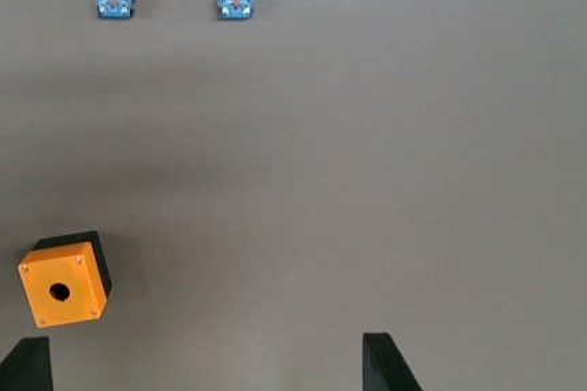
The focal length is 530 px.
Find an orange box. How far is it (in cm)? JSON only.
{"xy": [64, 272], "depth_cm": 56.1}
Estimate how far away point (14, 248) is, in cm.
62.0
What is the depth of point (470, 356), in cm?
67.1
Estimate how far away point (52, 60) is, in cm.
56.1
